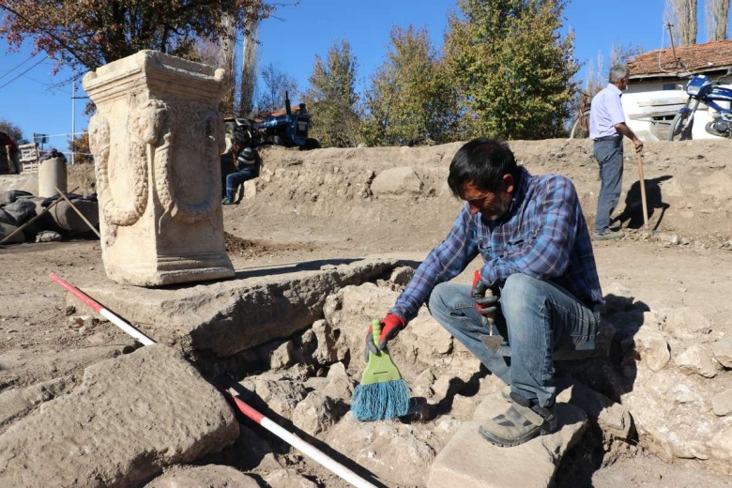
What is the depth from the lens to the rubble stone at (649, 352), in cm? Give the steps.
Opposite edges: (653, 330), (653, 371)
Real span across the view ≈ 20.5 cm
Apparent span = 371 − 330 = 41 px
Focal length ≈ 550 px
Depth = focal length × real span / apparent span = 550 × 20.5 / 41 = 275.0 cm
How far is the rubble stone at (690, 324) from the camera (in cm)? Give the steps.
Opposite edges: (664, 323), (710, 323)
Real span across the view ≈ 24.7 cm
Apparent span = 710 − 664 = 46 px
Depth = focal length × real span / apparent span = 550 × 24.7 / 46 = 295.3 cm
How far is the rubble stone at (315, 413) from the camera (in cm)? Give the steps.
Opposite edges: (299, 429), (332, 398)
Real span across the view ≈ 20.7 cm
Apparent span = √((332 − 299)² + (429 − 398)²) = 45 px
Depth = focal length × real span / apparent span = 550 × 20.7 / 45 = 253.0 cm
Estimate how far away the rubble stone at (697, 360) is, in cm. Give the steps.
Opposite edges: (679, 353), (721, 368)
Real span across the view ≈ 21.2 cm
Apparent span = √((721 − 679)² + (368 − 353)²) = 45 px
Depth = focal length × real span / apparent span = 550 × 21.2 / 45 = 259.1 cm
